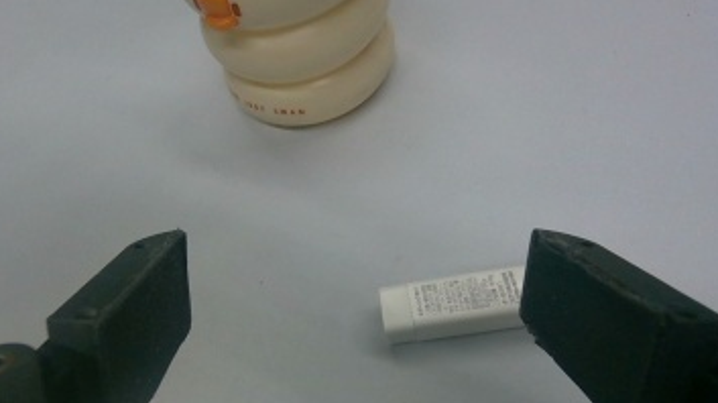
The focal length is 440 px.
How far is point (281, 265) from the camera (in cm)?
21.6
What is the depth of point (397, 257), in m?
0.205
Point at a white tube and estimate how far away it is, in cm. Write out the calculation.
Pixel: (460, 304)
Edges: (451, 278), (459, 334)
Size in the image = √((459 - 451)² + (334 - 278)²) = 57 px
True size ≈ 2.2 cm
Depth = focal length · true size / size in the image = 440 · 2.2 / 57 = 17.0 cm
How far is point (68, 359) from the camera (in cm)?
6.4
